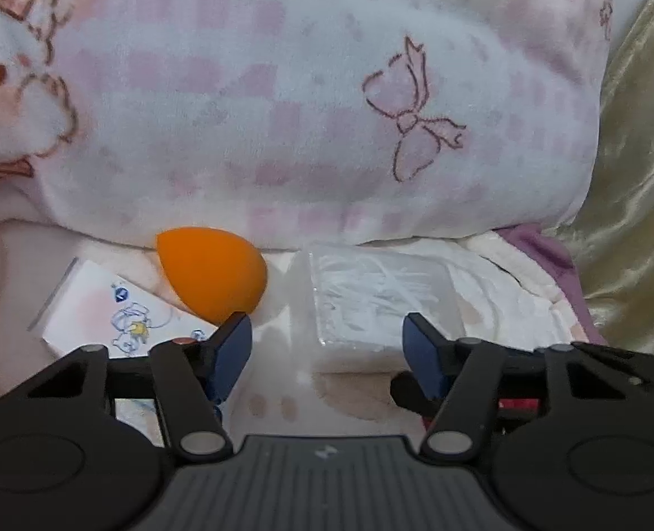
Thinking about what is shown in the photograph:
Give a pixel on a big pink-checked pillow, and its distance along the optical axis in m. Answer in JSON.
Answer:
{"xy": [296, 61], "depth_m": 0.179}

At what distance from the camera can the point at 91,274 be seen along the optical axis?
15.8 centimetres

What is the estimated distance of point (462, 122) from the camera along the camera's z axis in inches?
8.91

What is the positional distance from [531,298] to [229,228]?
23.8 centimetres

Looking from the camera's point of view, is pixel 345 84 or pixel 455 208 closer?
pixel 345 84

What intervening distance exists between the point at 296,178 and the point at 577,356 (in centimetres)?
15.6

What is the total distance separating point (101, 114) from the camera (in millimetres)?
152

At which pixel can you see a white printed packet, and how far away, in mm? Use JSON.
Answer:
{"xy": [115, 309], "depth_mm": 155}

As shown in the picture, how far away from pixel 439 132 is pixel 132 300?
181 mm

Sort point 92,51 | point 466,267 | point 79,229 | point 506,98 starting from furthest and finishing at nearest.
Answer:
point 466,267 > point 506,98 > point 79,229 > point 92,51

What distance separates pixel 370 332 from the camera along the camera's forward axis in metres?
0.20

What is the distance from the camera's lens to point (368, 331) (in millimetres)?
201

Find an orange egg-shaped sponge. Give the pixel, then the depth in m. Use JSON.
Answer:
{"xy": [211, 272], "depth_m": 0.177}

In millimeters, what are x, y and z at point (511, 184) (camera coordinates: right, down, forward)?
(129, -55, 271)

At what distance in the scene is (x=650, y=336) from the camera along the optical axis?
477 millimetres

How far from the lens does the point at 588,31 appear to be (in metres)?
0.25

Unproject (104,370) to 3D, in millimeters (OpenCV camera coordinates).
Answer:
(-49, 24, 83)

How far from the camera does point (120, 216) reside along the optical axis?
179 mm

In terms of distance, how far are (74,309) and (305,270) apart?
0.12 metres

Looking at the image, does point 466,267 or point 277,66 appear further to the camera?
point 466,267
